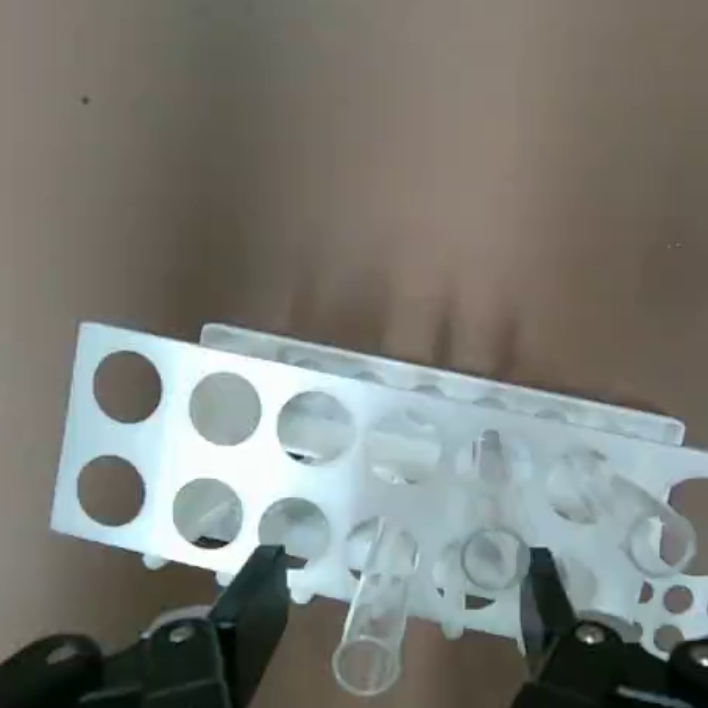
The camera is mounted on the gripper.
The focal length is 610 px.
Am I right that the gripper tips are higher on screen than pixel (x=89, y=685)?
yes
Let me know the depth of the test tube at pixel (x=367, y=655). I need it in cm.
14.4
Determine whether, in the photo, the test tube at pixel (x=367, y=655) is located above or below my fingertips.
below
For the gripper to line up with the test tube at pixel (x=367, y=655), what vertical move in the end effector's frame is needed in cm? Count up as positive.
-1.5
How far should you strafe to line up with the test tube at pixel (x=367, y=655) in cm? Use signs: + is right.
-0.8
